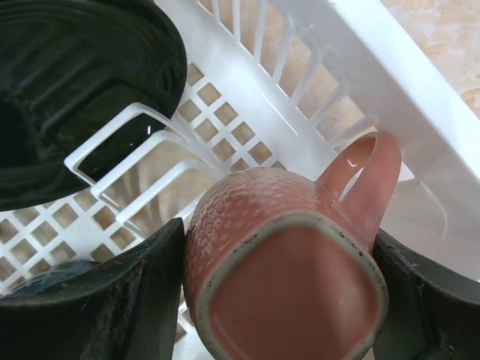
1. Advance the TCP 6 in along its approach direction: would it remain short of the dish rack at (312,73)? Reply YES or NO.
NO.
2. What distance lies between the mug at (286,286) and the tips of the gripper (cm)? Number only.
5.9
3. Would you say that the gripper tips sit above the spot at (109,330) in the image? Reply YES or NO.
YES.
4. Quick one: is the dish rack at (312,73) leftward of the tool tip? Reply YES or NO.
NO.
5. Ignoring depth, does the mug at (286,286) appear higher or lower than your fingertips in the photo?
Lower.
